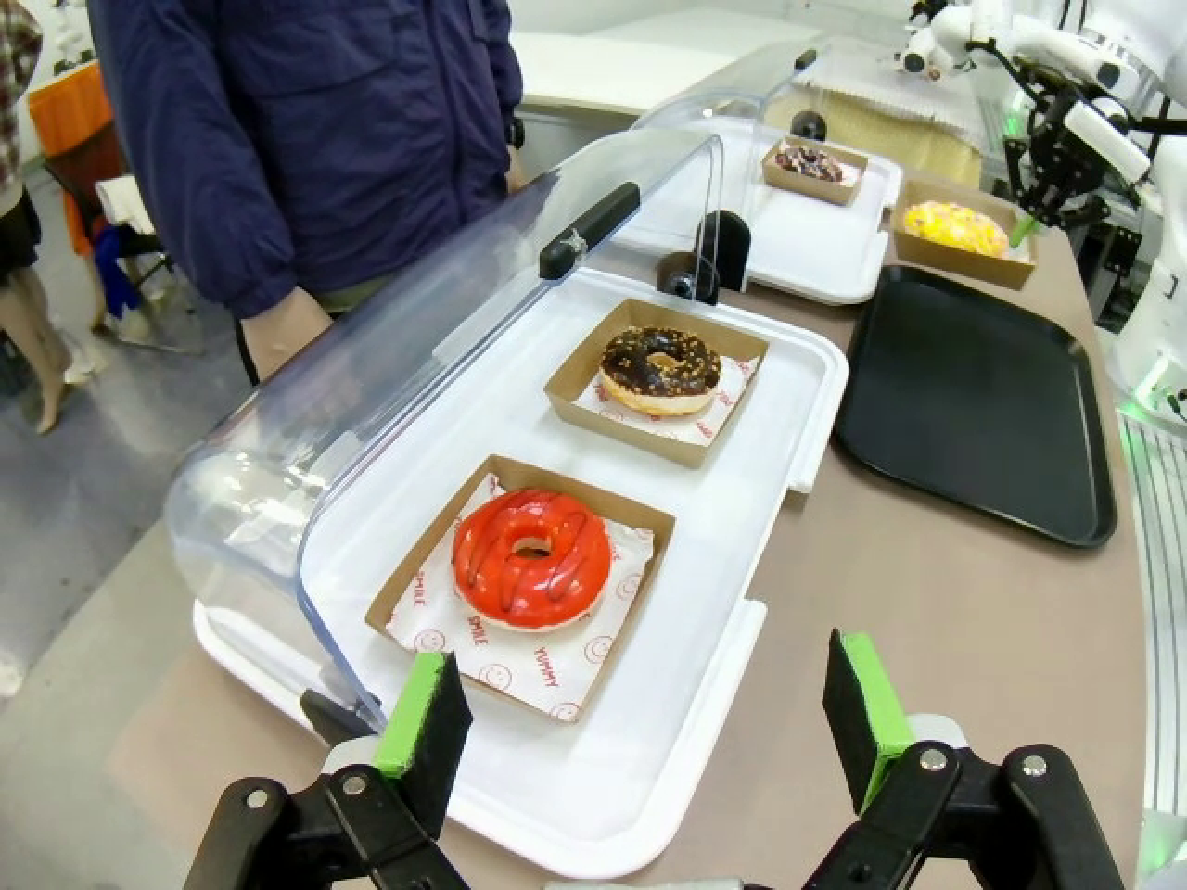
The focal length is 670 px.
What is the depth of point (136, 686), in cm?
123.6
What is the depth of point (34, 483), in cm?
166.6
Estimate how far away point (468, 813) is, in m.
0.29
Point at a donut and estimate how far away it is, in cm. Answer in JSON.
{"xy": [533, 547], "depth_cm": 38.5}
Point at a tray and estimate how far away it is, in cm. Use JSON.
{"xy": [970, 399], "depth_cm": 54.0}
